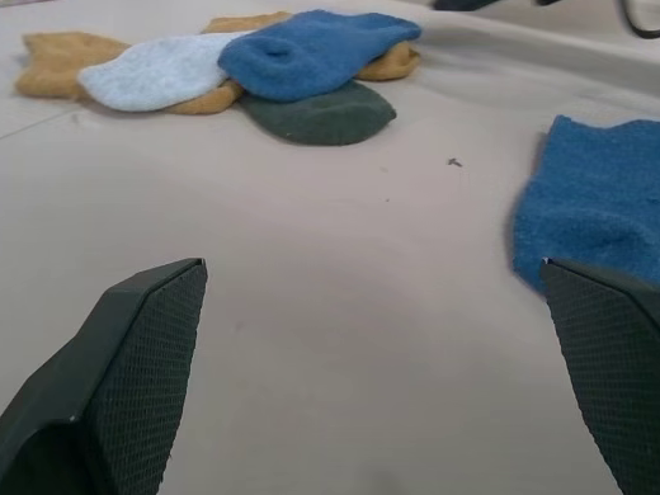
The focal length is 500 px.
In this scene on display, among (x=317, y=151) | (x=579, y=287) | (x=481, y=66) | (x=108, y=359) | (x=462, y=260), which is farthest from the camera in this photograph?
(x=481, y=66)

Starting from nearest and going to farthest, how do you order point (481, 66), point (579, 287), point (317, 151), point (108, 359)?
1. point (108, 359)
2. point (579, 287)
3. point (317, 151)
4. point (481, 66)

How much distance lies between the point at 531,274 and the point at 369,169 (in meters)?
0.09

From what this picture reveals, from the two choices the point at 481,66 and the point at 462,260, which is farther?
the point at 481,66

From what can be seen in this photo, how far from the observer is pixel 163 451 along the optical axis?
3.05 inches

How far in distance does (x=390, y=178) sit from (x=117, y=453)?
191 millimetres

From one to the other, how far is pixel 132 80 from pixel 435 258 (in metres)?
0.20

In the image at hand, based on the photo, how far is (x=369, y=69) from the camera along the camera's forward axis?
31.9 centimetres

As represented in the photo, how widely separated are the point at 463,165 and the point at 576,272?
162 mm

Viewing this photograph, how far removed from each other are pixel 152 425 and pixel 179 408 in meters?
0.01

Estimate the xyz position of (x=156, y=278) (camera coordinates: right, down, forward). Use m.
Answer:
(-0.029, 0.005, 0.085)

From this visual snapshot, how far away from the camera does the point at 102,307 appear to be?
7.4 cm

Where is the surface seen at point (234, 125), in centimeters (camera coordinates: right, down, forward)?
(-5.2, -6.7, 27.4)

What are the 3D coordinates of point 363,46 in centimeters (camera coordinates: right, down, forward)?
(2.2, -13.0, 32.1)

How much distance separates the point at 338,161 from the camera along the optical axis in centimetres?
24.7

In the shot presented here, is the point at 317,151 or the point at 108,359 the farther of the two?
the point at 317,151

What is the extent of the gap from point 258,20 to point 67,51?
0.14 meters

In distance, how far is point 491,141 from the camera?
10.35 inches

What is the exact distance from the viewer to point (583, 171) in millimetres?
228

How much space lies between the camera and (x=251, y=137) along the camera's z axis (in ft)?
0.86

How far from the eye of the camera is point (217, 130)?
0.27 meters

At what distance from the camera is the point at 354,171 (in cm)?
24.0

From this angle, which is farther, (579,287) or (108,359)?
(579,287)
